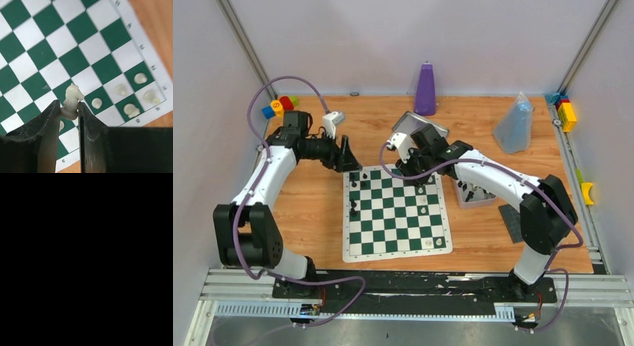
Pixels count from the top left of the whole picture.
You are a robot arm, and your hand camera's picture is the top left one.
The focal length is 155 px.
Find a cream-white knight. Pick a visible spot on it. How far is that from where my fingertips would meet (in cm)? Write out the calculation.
Where the fingertips would meet: pixel (69, 104), depth ≈ 14.9 cm
Cream-white knight: pixel (72, 97), depth ≈ 14.1 cm
Forward = object depth - fingertip depth = 14.1 - 14.9 = -0.8 cm
Right of the fingertips ≈ 0.4 cm
Down from the fingertips ≈ -0.7 cm
Straight-line distance = √(forward² + right² + down²) = √((-0.8)² + 0.4² + (-0.7)²) = 1.1 cm
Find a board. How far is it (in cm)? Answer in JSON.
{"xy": [14, 69], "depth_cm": 25.1}
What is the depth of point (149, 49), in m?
0.235
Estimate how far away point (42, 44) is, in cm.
24.1
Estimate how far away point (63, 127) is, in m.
0.260
